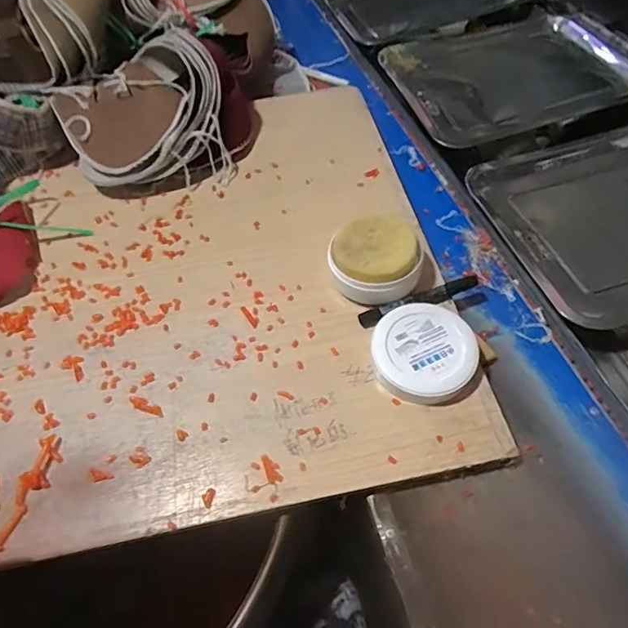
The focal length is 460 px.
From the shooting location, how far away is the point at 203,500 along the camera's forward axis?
0.415 meters

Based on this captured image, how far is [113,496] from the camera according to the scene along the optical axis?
421 millimetres

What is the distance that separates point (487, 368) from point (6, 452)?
19.21 inches

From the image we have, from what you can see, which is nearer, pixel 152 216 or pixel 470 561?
pixel 470 561

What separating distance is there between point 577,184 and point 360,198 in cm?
29.0

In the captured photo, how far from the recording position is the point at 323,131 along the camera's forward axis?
26.96 inches

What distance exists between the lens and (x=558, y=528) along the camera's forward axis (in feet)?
1.325

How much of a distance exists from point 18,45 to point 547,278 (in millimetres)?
808

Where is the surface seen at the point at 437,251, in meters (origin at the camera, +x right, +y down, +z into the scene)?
(0.154, -0.077, 0.580)

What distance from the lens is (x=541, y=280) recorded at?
1.725 ft

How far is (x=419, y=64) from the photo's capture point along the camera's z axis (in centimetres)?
75.0

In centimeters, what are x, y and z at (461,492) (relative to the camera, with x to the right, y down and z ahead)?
(13.6, 16.4, 42.6)

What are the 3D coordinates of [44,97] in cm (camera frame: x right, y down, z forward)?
(-38.7, -31.1, 66.4)

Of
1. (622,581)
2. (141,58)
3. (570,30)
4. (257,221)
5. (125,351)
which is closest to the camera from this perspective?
(622,581)

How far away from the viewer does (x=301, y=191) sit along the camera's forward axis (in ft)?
2.038

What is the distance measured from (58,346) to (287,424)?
0.274 m

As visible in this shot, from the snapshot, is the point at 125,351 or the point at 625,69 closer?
the point at 125,351

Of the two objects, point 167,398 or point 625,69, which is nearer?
point 167,398

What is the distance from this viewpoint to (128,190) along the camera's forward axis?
2.068 feet

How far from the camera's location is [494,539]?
1.328ft

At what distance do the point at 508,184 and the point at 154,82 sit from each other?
49.5 cm

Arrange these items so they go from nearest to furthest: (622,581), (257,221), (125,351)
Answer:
1. (622,581)
2. (125,351)
3. (257,221)

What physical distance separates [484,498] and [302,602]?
0.713 feet
